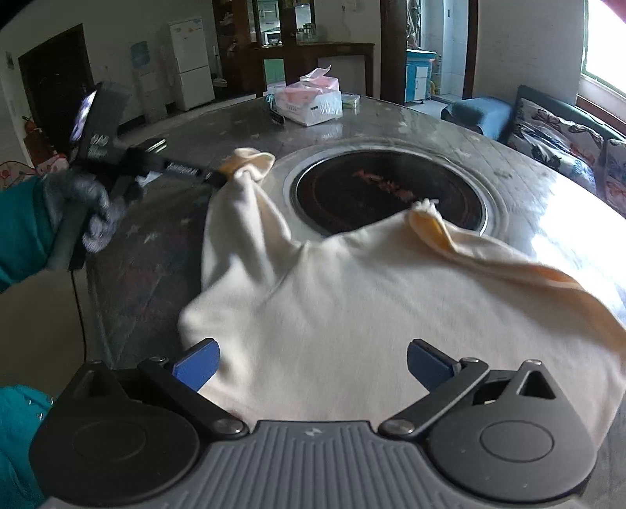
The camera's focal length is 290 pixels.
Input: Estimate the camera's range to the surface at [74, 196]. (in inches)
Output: 7.2 in
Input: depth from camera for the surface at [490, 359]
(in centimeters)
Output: 17.2 cm
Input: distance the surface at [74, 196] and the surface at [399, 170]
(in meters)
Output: 0.379 m
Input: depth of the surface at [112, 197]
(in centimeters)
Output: 22.7 cm
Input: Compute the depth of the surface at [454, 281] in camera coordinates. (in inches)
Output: 8.8 in
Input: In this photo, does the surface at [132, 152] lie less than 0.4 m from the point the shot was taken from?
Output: Yes
